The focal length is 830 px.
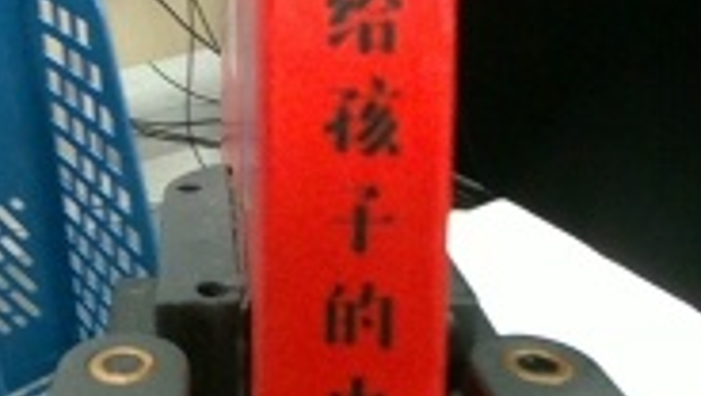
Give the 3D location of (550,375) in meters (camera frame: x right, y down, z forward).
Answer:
(0.017, 0.016, 0.077)

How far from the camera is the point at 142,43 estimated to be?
179.5 centimetres

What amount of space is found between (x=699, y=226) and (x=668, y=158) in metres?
0.110

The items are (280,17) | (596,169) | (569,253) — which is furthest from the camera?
(596,169)

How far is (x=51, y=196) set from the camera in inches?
17.17

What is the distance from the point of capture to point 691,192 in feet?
4.338

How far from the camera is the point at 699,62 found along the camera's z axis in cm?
124.3

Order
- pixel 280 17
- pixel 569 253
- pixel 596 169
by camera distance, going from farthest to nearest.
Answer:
pixel 596 169, pixel 569 253, pixel 280 17

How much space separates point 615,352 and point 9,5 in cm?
43.4

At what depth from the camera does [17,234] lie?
1.432ft

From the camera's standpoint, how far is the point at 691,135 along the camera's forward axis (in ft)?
4.232

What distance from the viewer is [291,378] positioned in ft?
0.199

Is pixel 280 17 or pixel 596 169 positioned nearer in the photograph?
pixel 280 17

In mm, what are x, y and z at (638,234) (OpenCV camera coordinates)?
(453, 57, 1428)

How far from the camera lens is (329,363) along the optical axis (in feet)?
0.200

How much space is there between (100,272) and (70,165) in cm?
5.9

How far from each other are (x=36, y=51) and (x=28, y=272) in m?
0.135

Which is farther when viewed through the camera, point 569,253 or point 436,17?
point 569,253

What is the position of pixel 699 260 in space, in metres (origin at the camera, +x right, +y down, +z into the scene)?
(0.514, 0.093, 1.350)

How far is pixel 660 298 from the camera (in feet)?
2.075

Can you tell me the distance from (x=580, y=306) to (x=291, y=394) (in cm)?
58.1

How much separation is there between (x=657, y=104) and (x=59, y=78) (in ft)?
3.629
